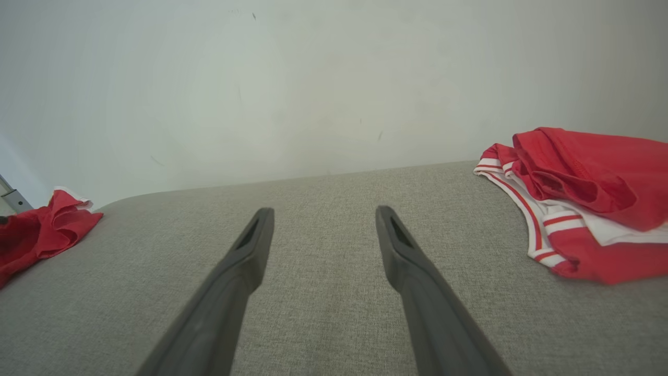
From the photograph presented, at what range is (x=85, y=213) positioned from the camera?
1.303 ft

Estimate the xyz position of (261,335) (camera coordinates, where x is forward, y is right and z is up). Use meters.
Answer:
(0.166, -0.047, -0.099)

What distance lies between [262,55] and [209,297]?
47.9 centimetres

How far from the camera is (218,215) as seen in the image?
1.054 feet

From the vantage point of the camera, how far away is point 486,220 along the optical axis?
0.214 meters

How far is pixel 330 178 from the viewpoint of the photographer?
0.362 m

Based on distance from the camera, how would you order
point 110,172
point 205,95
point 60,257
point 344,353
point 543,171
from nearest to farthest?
point 344,353 → point 543,171 → point 60,257 → point 205,95 → point 110,172

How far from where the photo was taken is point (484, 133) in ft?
1.426

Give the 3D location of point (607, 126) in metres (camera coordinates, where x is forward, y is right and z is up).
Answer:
(0.383, 0.435, 0.094)

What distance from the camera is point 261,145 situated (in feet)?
1.795

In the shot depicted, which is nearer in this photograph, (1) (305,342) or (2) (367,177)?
(1) (305,342)

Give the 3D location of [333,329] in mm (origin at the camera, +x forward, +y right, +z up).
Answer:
(159, 0, -90)

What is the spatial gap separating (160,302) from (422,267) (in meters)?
0.231

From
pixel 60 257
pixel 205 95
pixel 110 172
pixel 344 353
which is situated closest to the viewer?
pixel 344 353

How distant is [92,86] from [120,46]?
0.149 meters

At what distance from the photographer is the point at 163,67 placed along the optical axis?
51.0cm

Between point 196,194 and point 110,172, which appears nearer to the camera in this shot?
point 196,194

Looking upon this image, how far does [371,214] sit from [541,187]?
0.144 m

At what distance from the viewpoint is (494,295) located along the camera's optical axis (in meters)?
0.155

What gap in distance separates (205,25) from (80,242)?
0.406 meters

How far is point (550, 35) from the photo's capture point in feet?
1.142

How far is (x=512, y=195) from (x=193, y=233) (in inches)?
13.26

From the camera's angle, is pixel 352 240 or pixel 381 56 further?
pixel 381 56
